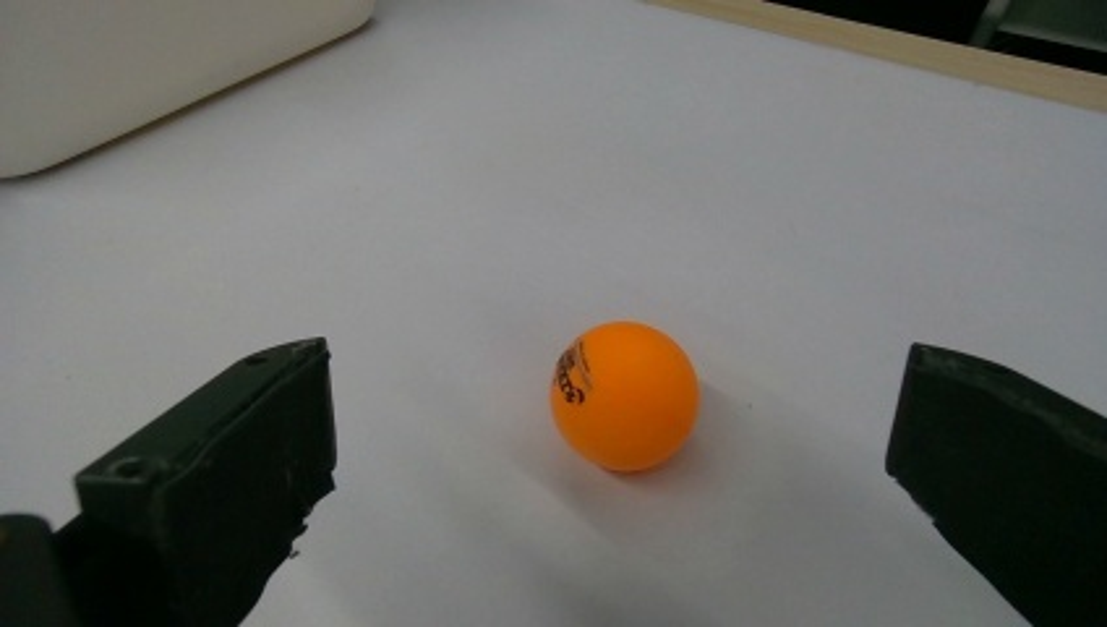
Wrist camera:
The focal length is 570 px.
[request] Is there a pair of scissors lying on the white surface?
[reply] No, there are no scissors on the white surface.
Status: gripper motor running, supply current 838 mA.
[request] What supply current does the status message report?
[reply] 838 mA
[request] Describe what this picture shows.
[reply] An orange ball with dark printing rests on a white surface between two dark gripper jaws, with part of a pale rounded object at the upper left and a light wooden edge at the upper right.
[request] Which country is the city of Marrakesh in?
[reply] Morocco
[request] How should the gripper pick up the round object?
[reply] Gently, closing evenly from both sides.
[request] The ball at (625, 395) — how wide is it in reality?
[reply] About 3.8 cm
